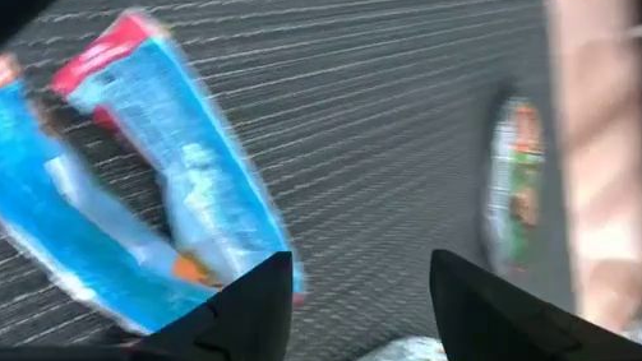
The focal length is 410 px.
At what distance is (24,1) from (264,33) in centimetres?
8.7

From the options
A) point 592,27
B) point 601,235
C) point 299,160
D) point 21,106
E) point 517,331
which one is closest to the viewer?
point 517,331

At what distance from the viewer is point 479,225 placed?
0.933 feet

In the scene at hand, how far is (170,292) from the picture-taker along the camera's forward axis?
5.68 inches

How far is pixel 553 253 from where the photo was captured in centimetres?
34.7

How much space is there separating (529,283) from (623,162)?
19.7 centimetres

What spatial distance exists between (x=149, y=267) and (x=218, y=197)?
3.4 centimetres

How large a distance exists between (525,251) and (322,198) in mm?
202

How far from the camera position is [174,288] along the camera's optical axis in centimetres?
14.5

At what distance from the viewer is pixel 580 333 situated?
0.201 feet

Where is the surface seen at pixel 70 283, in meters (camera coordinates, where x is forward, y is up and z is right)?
(0.128, -0.032, -0.078)

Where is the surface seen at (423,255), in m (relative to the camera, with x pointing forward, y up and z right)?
(0.253, -0.047, 0.063)

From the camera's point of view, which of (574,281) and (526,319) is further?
(574,281)

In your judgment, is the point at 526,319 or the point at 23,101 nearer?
the point at 526,319

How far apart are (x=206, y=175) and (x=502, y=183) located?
0.210 m

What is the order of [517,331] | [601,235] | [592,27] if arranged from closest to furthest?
[517,331], [592,27], [601,235]

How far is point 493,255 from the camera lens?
284 mm

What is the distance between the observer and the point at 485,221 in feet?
0.934

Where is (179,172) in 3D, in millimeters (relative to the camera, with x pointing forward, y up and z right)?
(144, 2, -49)

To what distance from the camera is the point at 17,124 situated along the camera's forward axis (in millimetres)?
119

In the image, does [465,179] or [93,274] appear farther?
[465,179]

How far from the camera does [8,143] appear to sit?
0.118 meters

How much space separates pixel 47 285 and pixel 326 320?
0.126 meters
